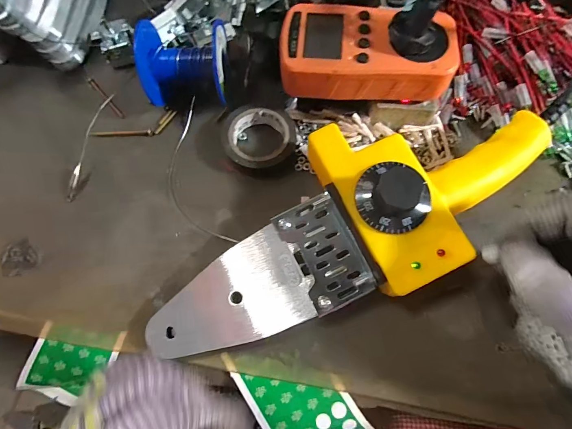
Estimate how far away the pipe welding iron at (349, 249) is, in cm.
22.4
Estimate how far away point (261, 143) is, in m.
0.268
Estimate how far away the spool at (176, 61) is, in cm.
27.5
